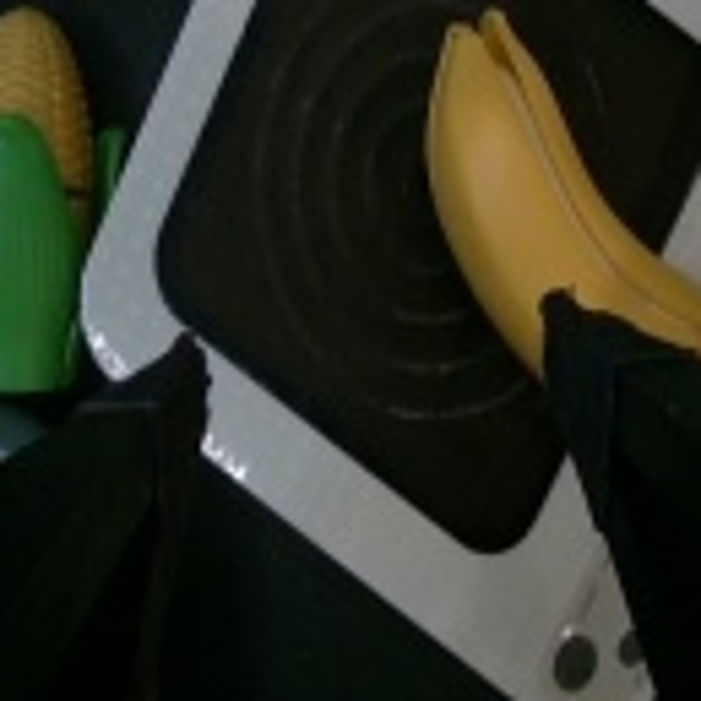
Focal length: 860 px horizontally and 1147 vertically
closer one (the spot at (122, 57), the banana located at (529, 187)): the banana located at (529, 187)
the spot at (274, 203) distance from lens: 22.6 cm
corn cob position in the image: (13, 187)
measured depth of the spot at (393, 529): 22.9 cm
